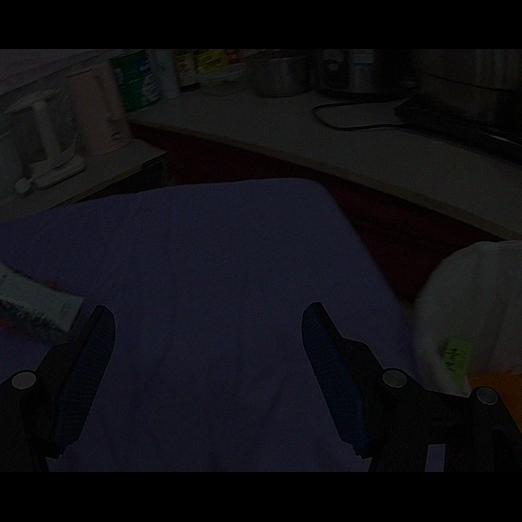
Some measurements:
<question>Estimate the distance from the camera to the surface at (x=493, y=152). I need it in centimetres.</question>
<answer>48.9 cm</answer>
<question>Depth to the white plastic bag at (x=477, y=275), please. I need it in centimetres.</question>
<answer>34.8 cm</answer>
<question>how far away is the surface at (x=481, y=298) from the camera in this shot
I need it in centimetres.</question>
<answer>36.5 cm</answer>
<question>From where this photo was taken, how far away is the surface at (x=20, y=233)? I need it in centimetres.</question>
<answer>46.8 cm</answer>
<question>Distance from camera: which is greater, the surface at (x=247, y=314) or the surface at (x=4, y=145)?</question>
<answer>The surface at (x=4, y=145)</answer>
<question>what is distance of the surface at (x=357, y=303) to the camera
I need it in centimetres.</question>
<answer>34.1 cm</answer>
